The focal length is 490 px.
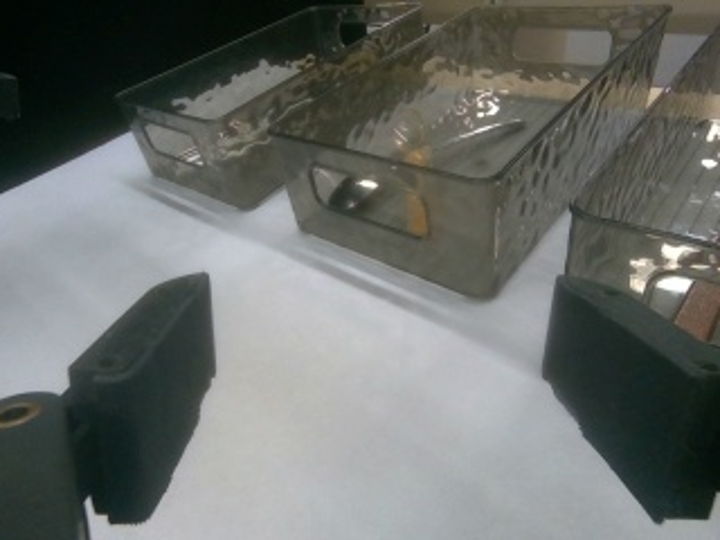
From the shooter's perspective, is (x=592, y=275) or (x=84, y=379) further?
(x=592, y=275)

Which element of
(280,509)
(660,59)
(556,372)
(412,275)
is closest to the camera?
(556,372)

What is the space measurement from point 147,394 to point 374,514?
0.15 m

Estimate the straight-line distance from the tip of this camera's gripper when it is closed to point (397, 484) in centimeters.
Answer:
11.8

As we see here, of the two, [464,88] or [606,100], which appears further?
[464,88]

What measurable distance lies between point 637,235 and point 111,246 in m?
0.35

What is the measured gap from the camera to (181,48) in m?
0.69

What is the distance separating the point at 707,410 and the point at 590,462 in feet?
0.49

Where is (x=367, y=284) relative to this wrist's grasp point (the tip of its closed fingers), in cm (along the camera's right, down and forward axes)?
(0.1, 0.2, 18.0)

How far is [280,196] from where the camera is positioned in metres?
0.39

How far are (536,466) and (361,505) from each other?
7.1cm

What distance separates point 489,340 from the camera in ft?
0.81

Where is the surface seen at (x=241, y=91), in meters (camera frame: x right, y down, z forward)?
(-0.124, -0.188, 0.507)

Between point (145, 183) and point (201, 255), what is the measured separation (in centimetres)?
14.9

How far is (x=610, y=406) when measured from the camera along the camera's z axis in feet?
0.26

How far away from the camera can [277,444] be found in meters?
0.22

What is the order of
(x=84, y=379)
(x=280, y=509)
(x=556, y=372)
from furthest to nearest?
(x=280, y=509)
(x=556, y=372)
(x=84, y=379)

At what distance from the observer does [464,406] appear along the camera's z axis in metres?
0.22

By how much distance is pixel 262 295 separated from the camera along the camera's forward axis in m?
0.30

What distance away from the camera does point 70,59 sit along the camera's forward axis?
23.99 inches

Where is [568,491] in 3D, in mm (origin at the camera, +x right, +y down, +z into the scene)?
(78, 83, 187)

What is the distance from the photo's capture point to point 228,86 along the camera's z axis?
493 mm

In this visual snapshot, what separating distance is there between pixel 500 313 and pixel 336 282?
9.8 centimetres

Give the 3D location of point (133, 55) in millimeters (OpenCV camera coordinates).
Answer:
(-311, -296, 654)

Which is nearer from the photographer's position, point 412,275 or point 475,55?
point 412,275

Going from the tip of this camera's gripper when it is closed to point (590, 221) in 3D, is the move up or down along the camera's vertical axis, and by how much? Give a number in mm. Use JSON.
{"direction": "up", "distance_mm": 25}

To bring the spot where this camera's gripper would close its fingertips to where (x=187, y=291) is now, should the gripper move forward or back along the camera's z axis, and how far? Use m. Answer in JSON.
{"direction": "back", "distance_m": 0.028}
